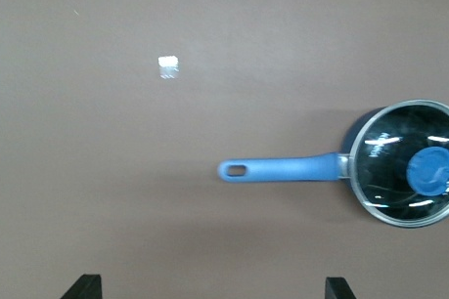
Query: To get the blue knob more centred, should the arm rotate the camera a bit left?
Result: no
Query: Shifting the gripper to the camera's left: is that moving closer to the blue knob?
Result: no
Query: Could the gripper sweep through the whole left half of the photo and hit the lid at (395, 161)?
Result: no
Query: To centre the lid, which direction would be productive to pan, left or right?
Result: right
